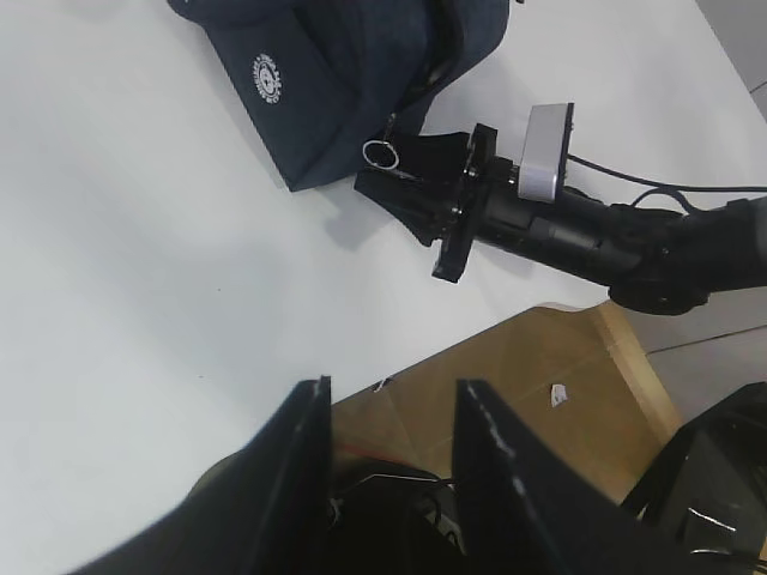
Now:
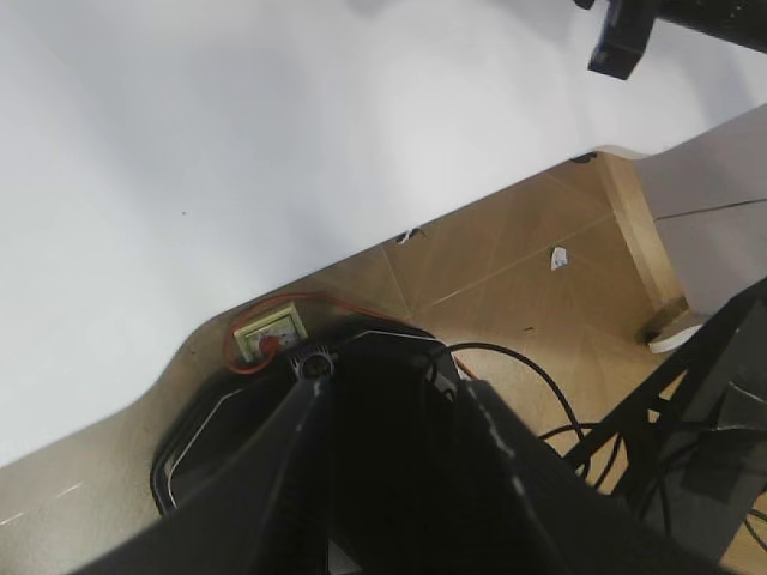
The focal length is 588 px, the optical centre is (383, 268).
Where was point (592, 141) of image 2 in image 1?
[532, 300]
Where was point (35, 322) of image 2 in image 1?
[82, 470]
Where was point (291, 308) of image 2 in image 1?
hidden
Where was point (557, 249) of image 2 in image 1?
[556, 386]
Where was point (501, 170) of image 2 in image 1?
[456, 327]
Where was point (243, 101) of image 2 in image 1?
[249, 287]
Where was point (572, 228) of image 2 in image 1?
[568, 364]
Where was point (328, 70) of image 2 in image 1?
[314, 260]
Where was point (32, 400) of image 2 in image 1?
[76, 535]
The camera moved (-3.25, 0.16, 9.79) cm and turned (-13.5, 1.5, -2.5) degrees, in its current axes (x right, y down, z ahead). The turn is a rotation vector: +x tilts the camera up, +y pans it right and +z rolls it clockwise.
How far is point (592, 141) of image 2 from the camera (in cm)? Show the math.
Same point in image 1: (532, 300)
Lens distortion: small
Without the rotation = (532, 300) rotated by (13.5, -1.5, 2.5) degrees = (519, 167)
Disparity in x = 519 − 592 = -73 px
Pixels from centre = 519 − 383 = 136 px
Depth = (focal length × move right − pixels from centre × move ahead) ÷ disparity = (588 × (-3.25) − 136 × 9.79) ÷ (-73) = (-1911 − 1331.44) ÷ (-73) = -3242.44 ÷ (-73) = 44.4 cm
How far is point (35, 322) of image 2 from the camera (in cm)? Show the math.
Same point in image 1: (82, 470)
Lens distortion: small
Without the rotation = (82, 470) rotated by (13.5, -1.5, 2.5) degrees = (72, 313)
Disparity in x = 72 − 35 = 37 px
Pixels from centre = 72 − 383 = -311 px
Depth = (focal length × move right − pixels from centre × move ahead) ÷ disparity = (588 × (-3.25) − (-311) × 9.79) ÷ 37 = (-1911 − (-3044.69)) ÷ 37 = 1133.69 ÷ 37 = 30.6 cm
